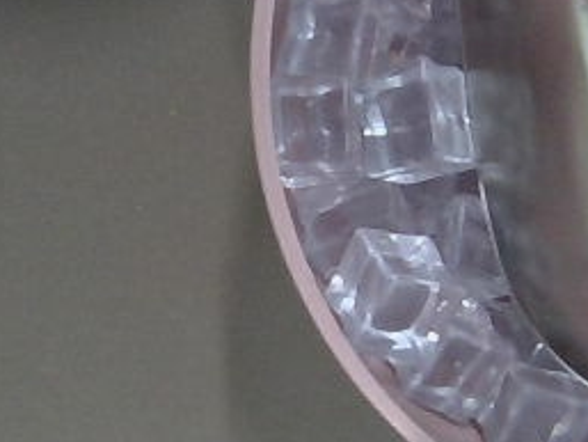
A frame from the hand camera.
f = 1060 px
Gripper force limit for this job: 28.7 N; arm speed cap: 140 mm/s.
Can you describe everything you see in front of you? Clear, cube-shaped pieces that look like ice cubes, real or fake, sit inside a curved pink rim. A smooth curved edge borders them on the right, with a blurry darker area beyond it. The left side is a plain grey-brown surface.
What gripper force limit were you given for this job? 28.7 N
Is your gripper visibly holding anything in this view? No, nothing visibly held
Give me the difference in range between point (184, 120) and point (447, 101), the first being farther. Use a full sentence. Subtracting the depth of point (447, 101) from that of point (184, 120) gives 0.046 m.
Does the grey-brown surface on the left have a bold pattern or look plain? It looks plain
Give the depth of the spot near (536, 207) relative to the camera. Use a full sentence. The spot near (536, 207) sits 0.243 m from the camera.
